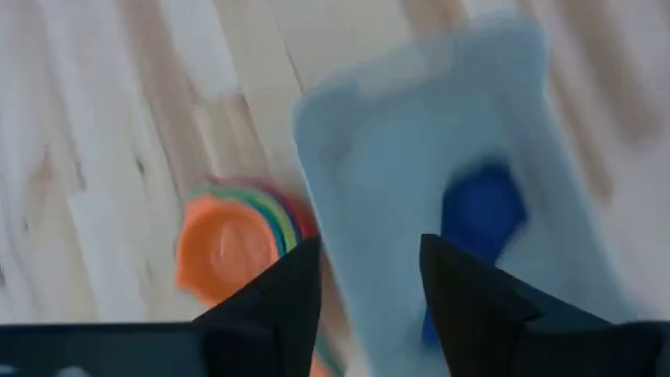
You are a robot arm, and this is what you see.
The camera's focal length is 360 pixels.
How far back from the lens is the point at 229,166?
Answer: roughly 28.1 centimeters
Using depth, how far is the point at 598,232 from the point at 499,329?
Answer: roughly 22.8 centimeters
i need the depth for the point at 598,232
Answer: roughly 23.8 centimeters
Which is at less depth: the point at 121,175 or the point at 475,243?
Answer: the point at 475,243
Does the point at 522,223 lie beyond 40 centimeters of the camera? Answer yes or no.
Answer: no
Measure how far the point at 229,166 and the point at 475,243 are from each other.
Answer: roughly 18.9 centimeters
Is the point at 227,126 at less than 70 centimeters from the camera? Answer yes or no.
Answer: yes
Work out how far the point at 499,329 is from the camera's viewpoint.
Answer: roughly 6.3 centimeters
